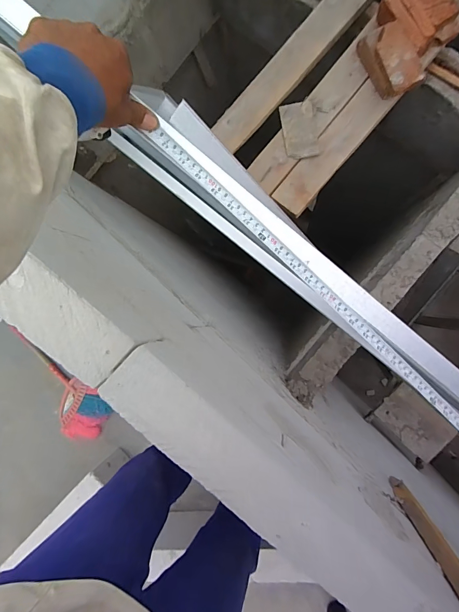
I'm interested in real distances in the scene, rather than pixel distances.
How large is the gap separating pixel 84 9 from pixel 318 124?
0.896 meters

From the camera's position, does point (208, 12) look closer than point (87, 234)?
No

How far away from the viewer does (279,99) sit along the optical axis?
110.5 centimetres

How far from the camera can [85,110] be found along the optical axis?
0.283 meters

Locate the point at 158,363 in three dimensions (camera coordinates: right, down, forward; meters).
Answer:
(-0.105, 0.084, 0.517)

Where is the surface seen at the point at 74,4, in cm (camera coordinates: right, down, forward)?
(-51.7, -100.5, 117.4)

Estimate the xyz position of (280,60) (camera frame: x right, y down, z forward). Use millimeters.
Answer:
(162, -780, 1116)

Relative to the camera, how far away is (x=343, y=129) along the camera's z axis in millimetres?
1093

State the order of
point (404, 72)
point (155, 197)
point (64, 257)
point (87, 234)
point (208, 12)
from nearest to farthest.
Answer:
point (64, 257)
point (87, 234)
point (404, 72)
point (208, 12)
point (155, 197)

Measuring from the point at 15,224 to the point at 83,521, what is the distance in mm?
584

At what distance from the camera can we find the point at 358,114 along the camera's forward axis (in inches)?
42.62

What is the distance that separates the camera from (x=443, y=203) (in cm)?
116.3

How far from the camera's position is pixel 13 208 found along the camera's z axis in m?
0.227

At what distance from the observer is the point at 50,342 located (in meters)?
0.514

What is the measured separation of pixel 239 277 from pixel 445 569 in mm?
2183

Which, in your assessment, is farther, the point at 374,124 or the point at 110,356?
the point at 374,124

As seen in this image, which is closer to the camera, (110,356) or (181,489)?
(110,356)

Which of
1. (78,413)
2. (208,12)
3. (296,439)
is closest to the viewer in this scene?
(296,439)

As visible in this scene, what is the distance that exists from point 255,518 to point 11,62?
60.2 centimetres

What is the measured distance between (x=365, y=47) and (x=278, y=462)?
45.97 inches

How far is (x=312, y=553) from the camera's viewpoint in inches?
21.57

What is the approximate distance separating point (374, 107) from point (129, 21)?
969 mm

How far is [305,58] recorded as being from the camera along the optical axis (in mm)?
1105
